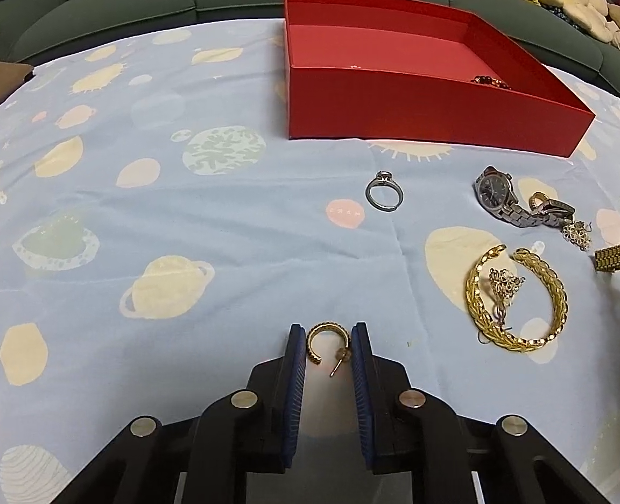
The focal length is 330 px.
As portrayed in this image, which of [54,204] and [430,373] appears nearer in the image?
[430,373]

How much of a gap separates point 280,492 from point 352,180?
0.153 meters

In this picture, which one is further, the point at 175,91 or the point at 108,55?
the point at 108,55

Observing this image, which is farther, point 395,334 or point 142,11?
point 142,11

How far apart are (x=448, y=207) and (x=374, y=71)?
85 mm

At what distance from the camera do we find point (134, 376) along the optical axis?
11.4 cm

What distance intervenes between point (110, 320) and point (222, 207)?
78 mm

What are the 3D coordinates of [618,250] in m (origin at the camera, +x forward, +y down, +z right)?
(0.138, -0.002, 0.186)

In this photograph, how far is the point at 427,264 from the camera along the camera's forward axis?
150mm

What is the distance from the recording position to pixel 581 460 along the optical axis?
91 millimetres

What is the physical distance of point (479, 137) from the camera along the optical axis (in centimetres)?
20.0

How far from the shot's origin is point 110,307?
5.15 inches

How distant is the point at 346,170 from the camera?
183mm

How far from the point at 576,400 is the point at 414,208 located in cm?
13.2

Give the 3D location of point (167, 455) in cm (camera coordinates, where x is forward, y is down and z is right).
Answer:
(6.3, 4.7, -3.4)

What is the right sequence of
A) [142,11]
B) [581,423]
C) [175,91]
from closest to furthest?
[581,423] → [175,91] → [142,11]

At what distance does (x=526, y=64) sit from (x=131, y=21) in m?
0.943

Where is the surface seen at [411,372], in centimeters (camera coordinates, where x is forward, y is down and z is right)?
(12.1, 4.7, 4.0)

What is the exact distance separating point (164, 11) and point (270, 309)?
94.0cm

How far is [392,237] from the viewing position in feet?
0.518

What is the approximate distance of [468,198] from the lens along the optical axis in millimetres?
177

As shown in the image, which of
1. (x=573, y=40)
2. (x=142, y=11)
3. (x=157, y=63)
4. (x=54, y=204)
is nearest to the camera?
(x=54, y=204)

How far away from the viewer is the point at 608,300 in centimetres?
13.8
